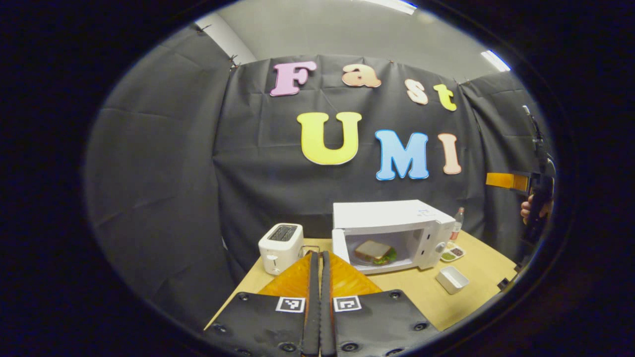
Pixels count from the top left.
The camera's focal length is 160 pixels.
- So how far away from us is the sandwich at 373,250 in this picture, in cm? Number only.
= 56
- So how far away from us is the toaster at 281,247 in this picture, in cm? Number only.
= 48
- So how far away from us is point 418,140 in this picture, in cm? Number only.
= 78
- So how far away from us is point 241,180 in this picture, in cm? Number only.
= 80
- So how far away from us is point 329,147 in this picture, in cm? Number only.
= 83
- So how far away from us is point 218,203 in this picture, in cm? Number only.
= 77
